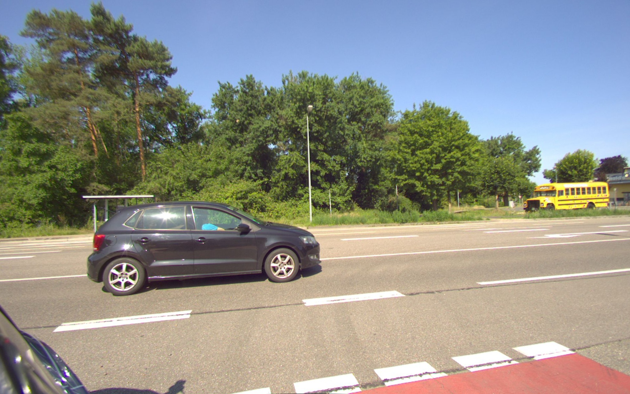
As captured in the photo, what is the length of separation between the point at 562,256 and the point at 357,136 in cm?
2689

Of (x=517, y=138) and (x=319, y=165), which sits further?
(x=517, y=138)

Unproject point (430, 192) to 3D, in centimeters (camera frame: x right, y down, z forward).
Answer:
(949, -26, 2575)

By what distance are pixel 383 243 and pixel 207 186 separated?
18.4 metres

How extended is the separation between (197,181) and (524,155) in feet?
255

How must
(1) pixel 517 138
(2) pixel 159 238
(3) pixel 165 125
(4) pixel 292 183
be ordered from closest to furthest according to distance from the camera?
(2) pixel 159 238, (4) pixel 292 183, (3) pixel 165 125, (1) pixel 517 138

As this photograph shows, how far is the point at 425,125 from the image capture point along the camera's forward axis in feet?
86.0

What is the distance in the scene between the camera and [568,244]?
9.31 meters

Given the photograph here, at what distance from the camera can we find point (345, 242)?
418 inches

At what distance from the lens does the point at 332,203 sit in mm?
31552

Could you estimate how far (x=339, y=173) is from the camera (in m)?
32.3

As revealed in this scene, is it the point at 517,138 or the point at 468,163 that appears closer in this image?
the point at 468,163

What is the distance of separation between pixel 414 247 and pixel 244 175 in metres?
24.3

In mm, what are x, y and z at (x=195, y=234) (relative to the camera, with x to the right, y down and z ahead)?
(-1867, 611, 5310)

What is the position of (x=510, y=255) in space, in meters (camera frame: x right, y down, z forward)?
(4.69, 1.35, 7.65)

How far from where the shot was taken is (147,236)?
5.13m

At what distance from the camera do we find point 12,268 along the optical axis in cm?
725

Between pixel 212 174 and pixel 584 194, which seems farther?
pixel 584 194

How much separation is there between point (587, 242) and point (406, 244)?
205 inches

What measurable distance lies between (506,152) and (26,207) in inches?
3176

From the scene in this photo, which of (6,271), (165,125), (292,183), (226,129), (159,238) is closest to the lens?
(159,238)

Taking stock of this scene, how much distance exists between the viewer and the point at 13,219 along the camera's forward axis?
845 inches

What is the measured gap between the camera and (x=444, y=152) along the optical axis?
25483mm
